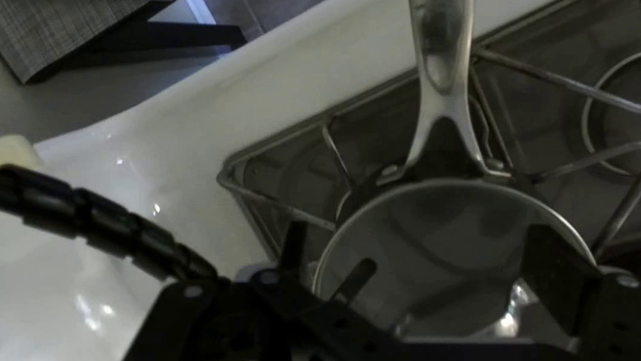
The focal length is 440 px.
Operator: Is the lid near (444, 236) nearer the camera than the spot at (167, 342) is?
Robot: no
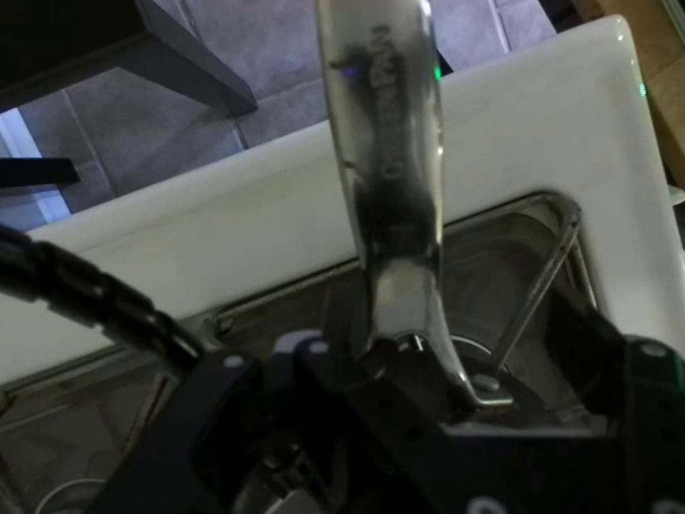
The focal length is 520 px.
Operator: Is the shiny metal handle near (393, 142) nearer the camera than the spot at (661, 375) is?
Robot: no
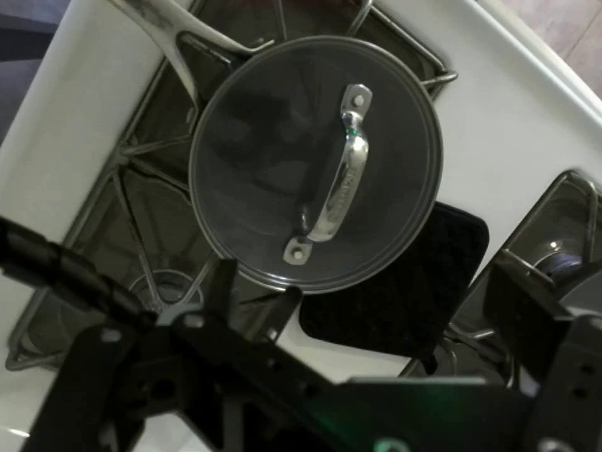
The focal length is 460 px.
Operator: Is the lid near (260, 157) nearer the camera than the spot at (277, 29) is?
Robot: yes
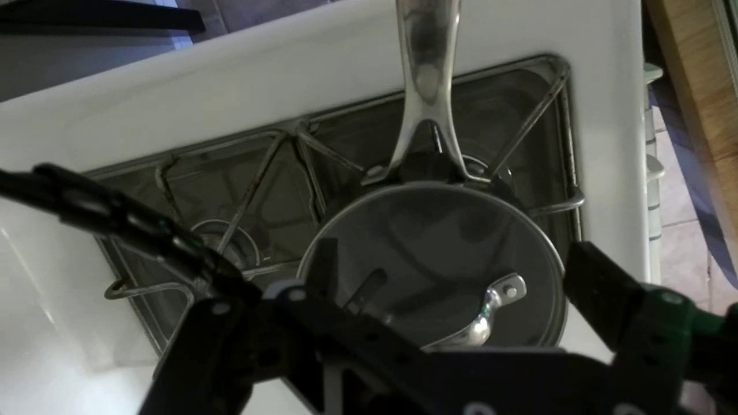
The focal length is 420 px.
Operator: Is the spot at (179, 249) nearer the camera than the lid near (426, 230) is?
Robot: yes
